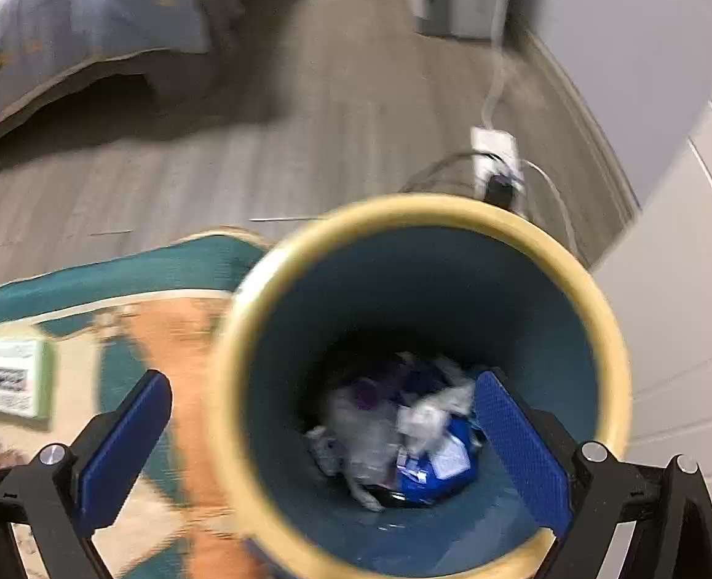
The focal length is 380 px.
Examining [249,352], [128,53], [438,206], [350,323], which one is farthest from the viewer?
[128,53]

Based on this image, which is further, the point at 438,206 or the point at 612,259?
the point at 612,259

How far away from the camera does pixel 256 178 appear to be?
0.630 meters

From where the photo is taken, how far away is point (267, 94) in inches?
29.11

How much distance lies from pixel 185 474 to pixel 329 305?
0.545 ft

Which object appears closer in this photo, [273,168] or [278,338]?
[278,338]

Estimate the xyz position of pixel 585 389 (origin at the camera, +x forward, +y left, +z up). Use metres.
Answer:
(0.216, -0.157, -0.068)

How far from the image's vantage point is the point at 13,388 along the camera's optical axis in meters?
0.220

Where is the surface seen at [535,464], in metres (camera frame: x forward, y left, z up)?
(0.077, -0.044, -0.042)

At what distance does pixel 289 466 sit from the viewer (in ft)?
0.879

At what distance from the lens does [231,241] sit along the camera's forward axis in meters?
0.292

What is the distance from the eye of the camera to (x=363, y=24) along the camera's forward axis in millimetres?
869

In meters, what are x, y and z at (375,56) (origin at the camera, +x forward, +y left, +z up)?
(0.784, -0.059, 0.555)

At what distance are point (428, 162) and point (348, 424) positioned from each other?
464 millimetres

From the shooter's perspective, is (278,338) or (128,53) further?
(128,53)

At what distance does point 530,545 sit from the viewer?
6.34 inches

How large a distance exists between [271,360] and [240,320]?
0.044 m

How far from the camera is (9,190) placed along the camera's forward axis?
2.327 feet

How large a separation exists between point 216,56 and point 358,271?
2.425ft

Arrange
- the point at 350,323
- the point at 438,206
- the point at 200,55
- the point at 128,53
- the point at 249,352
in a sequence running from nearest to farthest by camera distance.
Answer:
the point at 249,352 < the point at 438,206 < the point at 350,323 < the point at 128,53 < the point at 200,55

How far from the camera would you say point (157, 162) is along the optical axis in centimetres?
67.4

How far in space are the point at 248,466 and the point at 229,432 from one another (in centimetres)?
2.2

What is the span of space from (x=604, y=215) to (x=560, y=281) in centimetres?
45.8
